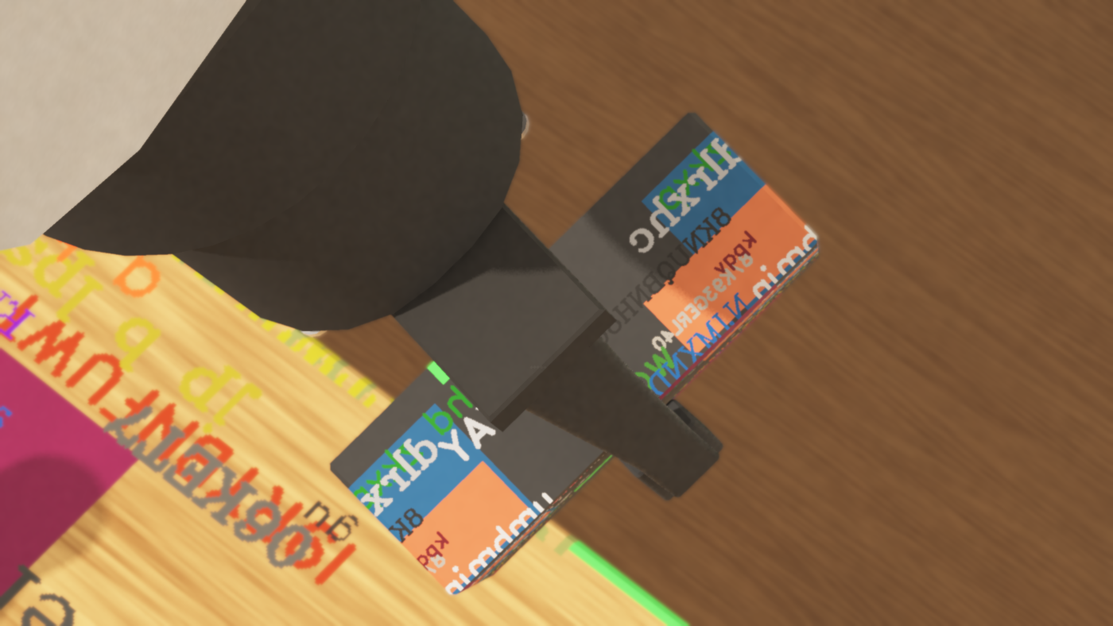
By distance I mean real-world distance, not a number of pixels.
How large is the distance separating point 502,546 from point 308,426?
1.365 ft

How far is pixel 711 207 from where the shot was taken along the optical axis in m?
0.642

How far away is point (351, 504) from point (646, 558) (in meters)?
0.756

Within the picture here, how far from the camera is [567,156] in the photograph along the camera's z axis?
1891 mm

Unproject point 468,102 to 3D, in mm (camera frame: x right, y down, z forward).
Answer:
(-11, -28, 547)

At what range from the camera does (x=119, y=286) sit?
107.5cm

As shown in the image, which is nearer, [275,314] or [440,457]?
[275,314]

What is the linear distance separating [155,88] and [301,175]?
6.6 cm

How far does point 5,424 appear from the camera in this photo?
3.463 feet

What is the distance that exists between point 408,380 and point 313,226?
4.272ft

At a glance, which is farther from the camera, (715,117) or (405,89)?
(715,117)

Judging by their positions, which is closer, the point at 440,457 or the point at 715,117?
the point at 440,457

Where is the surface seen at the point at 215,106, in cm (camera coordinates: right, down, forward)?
(-3.9, -2.4, 48.4)

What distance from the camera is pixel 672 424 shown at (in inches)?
24.69

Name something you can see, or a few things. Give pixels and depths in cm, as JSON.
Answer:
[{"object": "box", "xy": [673, 314], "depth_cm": 64.2}]

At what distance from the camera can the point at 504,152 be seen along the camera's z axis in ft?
1.837

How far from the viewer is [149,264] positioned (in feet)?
3.538

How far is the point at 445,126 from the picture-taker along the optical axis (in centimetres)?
54.2
